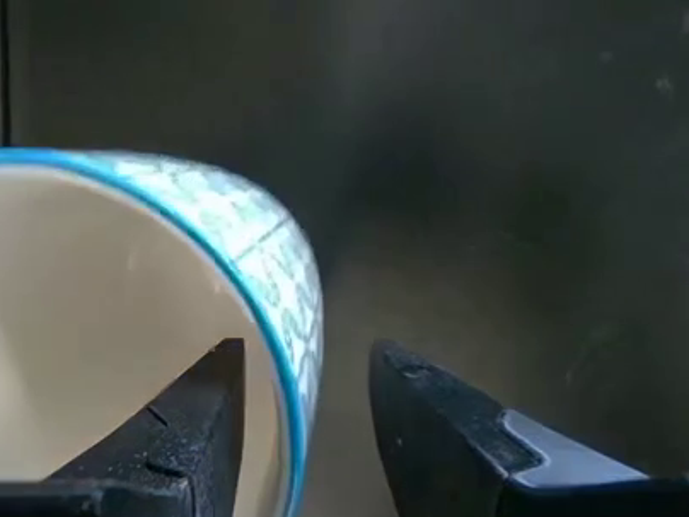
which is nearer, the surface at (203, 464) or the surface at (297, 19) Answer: The surface at (203, 464)
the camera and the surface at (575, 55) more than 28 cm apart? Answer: No
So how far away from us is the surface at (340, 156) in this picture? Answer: 17.0 cm
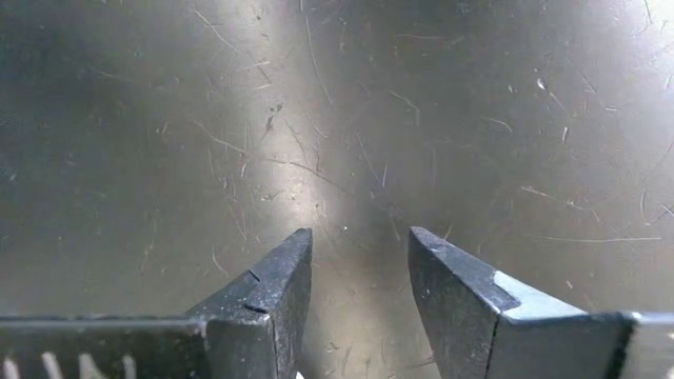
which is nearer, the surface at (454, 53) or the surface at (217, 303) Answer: The surface at (217, 303)
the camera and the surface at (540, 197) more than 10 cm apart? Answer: Yes
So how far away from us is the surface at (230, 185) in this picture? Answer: 22.3 cm
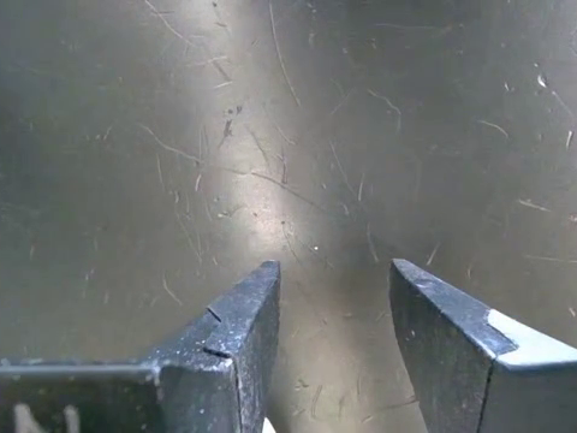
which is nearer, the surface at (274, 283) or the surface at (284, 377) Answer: The surface at (274, 283)
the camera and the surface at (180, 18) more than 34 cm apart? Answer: No
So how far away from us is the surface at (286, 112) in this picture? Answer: 21.6 cm
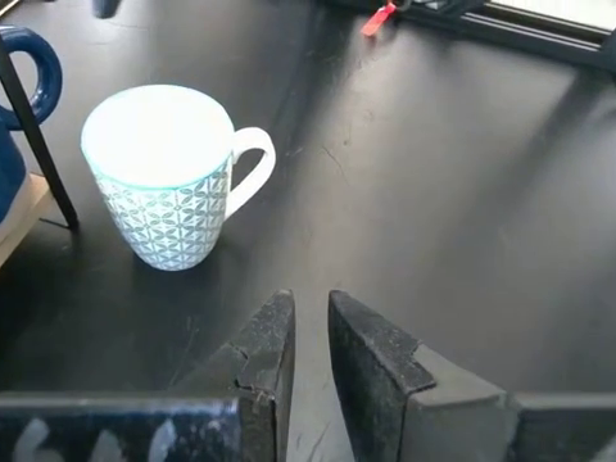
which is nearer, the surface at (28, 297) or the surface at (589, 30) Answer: The surface at (28, 297)
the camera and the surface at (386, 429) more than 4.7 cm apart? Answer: Yes
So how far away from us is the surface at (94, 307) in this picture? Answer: 27.1 cm
